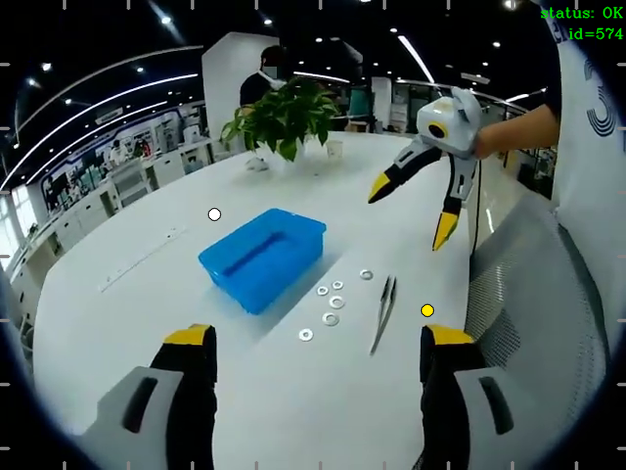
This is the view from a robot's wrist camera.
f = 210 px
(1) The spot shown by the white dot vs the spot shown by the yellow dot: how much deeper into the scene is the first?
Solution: Around 0.259 m.
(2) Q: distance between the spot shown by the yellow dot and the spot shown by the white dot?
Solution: Around 0.511 m.
